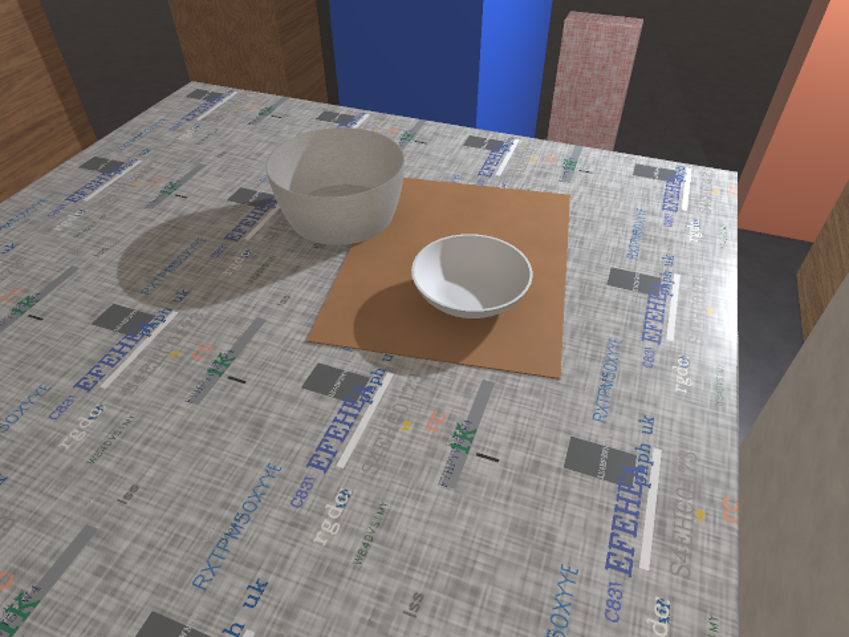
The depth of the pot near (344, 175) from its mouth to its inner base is 3.1 in.
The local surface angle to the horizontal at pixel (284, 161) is 82°.
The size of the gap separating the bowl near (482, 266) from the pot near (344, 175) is 3.4 in.
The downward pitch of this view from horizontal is 44°.
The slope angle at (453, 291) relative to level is 0°.
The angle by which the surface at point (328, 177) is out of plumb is 18°.
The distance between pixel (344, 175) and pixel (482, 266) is 10.8 in.
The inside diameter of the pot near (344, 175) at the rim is 6.9 in.
